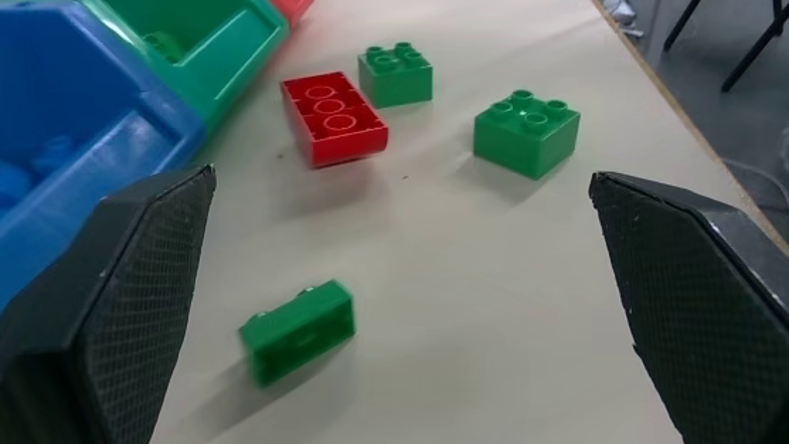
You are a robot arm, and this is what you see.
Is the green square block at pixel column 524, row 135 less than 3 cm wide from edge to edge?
No
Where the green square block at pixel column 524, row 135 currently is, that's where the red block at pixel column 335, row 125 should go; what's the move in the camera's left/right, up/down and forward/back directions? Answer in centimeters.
right 7.7, down 0.5, back 1.7
